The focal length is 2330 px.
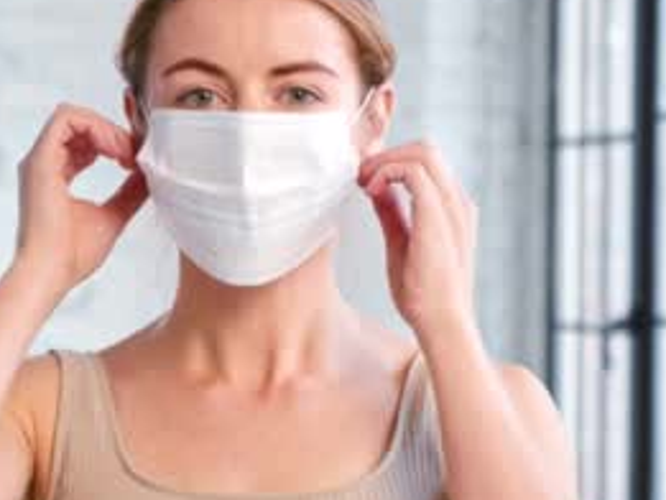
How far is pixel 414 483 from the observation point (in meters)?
1.56

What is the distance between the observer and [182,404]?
159 cm

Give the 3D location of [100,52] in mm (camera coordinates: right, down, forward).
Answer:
(-566, -483, 5675)

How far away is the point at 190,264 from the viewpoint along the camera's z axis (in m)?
1.66

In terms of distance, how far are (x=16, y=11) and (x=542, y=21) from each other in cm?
128

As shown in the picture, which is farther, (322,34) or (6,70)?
(6,70)

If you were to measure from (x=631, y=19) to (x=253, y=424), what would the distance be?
12.7 ft

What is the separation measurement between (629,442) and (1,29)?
5.93ft

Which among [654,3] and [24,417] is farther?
[654,3]

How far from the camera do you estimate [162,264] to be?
182 cm

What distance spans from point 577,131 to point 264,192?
13.2 feet

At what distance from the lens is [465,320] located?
1.58 m

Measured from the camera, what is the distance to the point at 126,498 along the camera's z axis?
153cm

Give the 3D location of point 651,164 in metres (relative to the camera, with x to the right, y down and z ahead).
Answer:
(0.71, -0.19, 5.24)

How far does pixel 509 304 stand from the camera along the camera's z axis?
5.67 meters

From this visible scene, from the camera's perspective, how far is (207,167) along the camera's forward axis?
5.25 ft

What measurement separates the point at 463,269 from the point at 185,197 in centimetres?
20

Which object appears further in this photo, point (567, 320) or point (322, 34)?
point (567, 320)

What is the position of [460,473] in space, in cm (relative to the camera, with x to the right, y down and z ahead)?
(8, 14, 152)

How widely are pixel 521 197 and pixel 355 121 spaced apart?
408cm

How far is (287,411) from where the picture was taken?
62.5 inches
